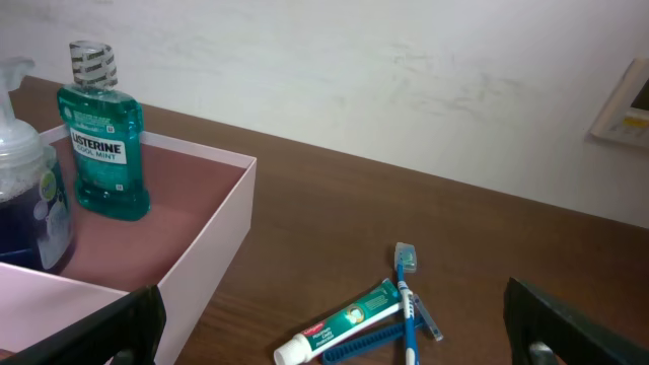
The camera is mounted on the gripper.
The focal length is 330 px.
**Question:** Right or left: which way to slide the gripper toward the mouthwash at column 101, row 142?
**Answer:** That's left.

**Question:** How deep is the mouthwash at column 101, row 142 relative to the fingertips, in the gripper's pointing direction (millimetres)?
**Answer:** 221 mm or so.

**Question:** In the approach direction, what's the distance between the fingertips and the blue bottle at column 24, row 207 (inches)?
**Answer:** 5.2 in from the fingertips.

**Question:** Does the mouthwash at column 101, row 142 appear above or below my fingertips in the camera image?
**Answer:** In the camera image, the mouthwash at column 101, row 142 is above the fingertips.

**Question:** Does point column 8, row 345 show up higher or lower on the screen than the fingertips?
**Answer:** Point column 8, row 345 is lower in the image.

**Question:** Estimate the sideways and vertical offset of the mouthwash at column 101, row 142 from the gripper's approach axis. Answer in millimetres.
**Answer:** The in-plane displacement from the gripper axis to the mouthwash at column 101, row 142 amounts to 208 mm left and 23 mm down.

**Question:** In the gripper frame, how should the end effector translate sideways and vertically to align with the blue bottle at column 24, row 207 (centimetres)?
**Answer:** The gripper should go 21.3 cm left and 4.2 cm down.

